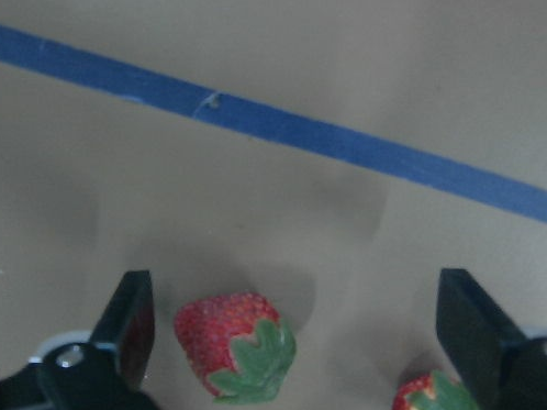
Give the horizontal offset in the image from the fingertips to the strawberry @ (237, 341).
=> left 1.6 cm
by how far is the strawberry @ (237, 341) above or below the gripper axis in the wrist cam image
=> down 0.6 cm
